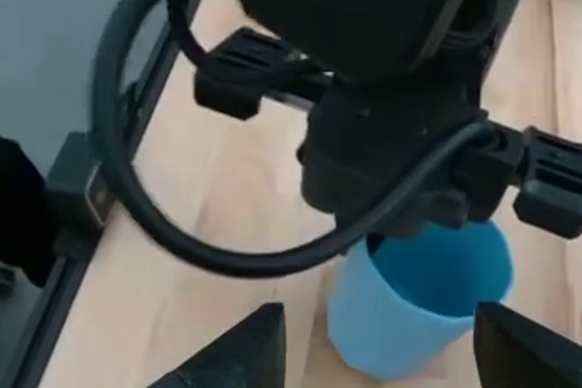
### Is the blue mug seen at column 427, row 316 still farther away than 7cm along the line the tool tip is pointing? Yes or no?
yes

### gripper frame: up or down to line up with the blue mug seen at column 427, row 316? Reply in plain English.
For pointing at the blue mug seen at column 427, row 316, the required vertical shift in the gripper's frame is down.

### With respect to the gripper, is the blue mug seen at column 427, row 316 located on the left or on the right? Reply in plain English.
Relative to my fingers, the blue mug seen at column 427, row 316 is on my right.

